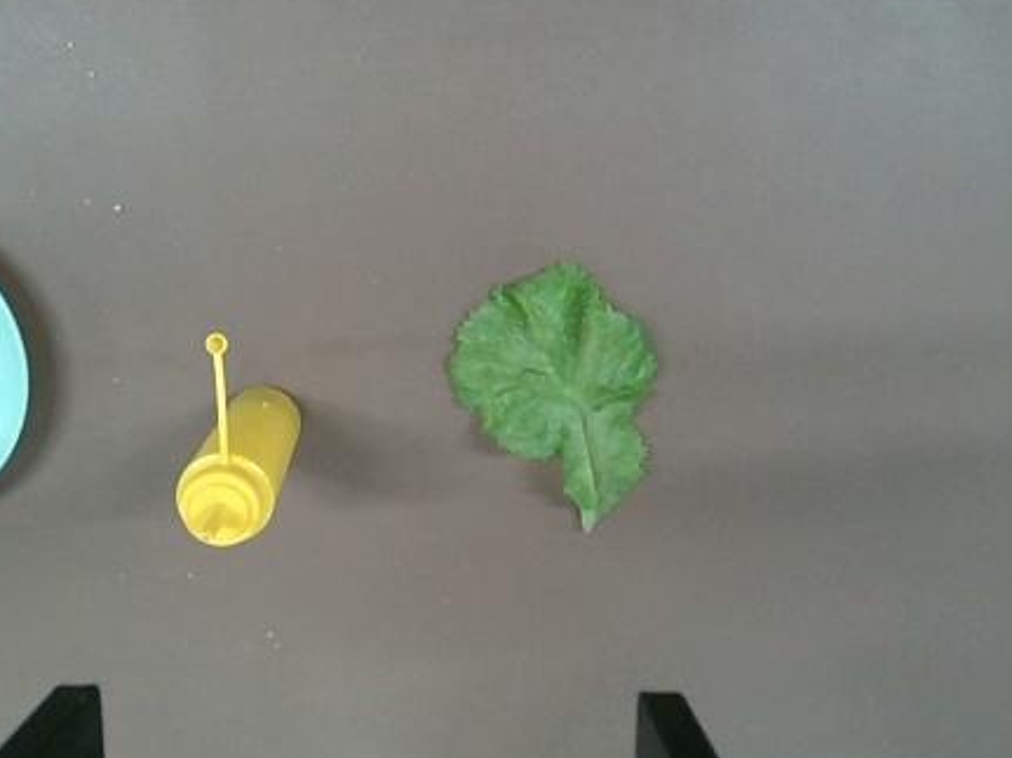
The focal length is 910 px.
Query: Imagine a barrier running down the left edge of the frame. Which would be nearer to it sideways, the lettuce leaf located at column 555, row 367 or the yellow squeeze bottle located at column 231, row 482?
Result: The yellow squeeze bottle
Query: Starting at the yellow squeeze bottle located at column 231, row 482 in the picture, which horizontal direction leads away from the lettuce leaf located at column 555, row 367, right or left?
Result: Left
